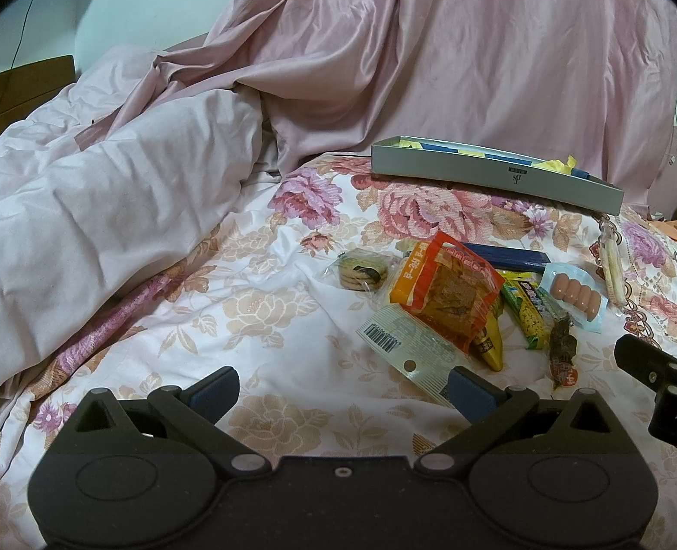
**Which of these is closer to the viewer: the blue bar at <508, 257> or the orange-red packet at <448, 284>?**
orange-red packet

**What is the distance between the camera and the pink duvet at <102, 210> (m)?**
0.224

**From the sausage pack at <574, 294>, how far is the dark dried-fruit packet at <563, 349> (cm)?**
9.3

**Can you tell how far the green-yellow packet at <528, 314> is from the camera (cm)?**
25.8

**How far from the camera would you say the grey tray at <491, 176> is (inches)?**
13.4

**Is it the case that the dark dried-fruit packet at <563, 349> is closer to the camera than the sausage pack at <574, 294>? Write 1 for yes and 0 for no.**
1

